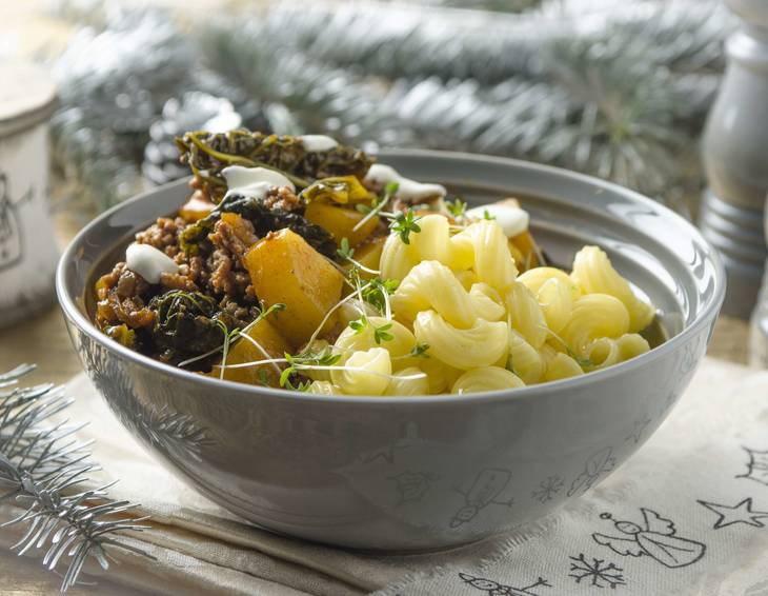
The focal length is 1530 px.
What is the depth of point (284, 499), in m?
0.39
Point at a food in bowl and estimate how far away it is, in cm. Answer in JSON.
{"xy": [356, 282], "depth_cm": 43.2}
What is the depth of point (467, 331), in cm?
39.7
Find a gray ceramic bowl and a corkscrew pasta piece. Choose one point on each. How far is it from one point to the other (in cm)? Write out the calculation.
Gray ceramic bowl: at (420, 436), depth ≈ 36.8 cm
Corkscrew pasta piece: at (442, 297), depth ≈ 40.5 cm
Difference across the image ≈ 3.4 cm
Depth difference = 40.5 − 36.8 = 3.7 cm
Total distance = √(difference across the image² + depth difference²) = √(3.4² + 3.7²) = 5.0 cm
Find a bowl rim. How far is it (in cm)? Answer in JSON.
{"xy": [482, 396], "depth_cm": 36.6}
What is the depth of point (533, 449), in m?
0.38
